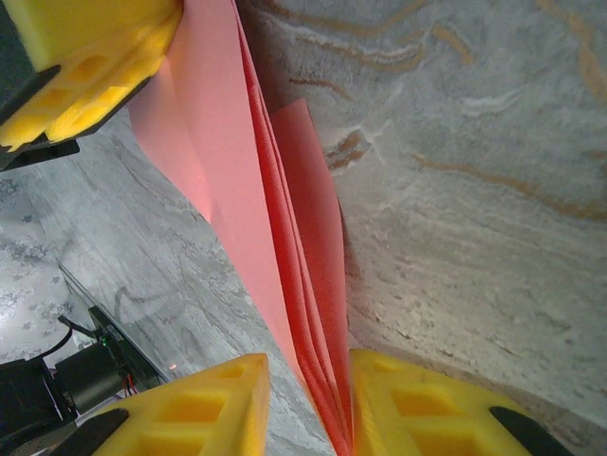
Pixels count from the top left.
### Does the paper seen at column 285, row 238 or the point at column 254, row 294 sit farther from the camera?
the point at column 254, row 294

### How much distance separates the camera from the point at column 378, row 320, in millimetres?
approximately 95 mm

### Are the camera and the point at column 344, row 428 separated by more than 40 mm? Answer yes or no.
yes

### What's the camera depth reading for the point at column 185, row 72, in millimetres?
approximately 107 mm

